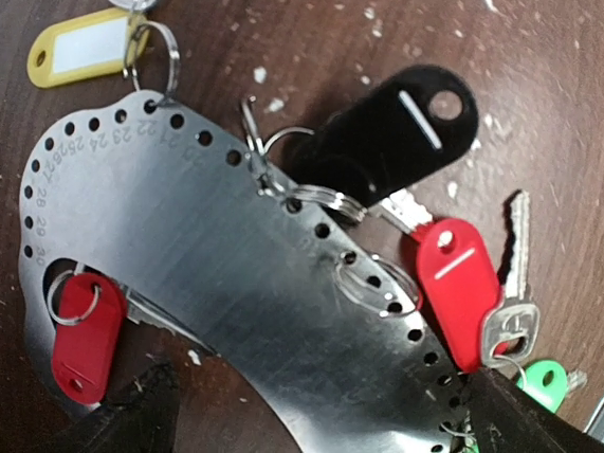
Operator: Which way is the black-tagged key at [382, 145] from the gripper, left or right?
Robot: From what I can see, right.
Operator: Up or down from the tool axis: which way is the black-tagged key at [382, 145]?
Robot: You'd move up.
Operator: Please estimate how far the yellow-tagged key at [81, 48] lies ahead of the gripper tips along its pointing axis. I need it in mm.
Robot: About 35 mm, forward only.
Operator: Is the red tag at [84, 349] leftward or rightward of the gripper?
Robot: Left, as far as I can tell.
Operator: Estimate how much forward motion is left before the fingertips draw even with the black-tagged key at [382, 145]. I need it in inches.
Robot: Estimated 0.5 in.
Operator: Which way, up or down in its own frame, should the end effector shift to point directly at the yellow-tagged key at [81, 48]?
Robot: Shift up.
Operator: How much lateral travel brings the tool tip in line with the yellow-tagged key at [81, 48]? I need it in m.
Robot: My estimate is 0.076 m to the left.
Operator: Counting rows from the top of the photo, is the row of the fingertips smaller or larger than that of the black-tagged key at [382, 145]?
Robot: The row number is larger for the fingertips.
